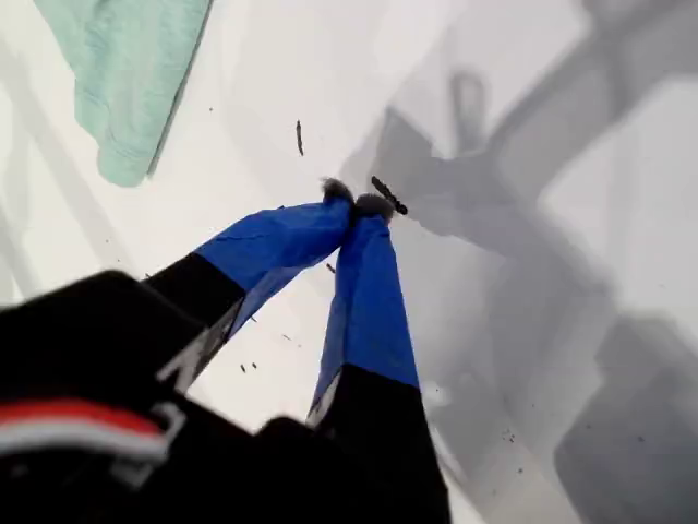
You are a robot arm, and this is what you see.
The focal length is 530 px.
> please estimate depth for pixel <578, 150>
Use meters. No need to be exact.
~0.12 meters
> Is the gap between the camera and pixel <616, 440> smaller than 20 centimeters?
yes
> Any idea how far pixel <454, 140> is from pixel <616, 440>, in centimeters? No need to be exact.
~9 centimeters
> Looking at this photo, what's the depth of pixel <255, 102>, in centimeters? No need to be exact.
~19 centimeters
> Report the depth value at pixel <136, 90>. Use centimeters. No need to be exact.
~23 centimeters
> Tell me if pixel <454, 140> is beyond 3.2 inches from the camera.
yes
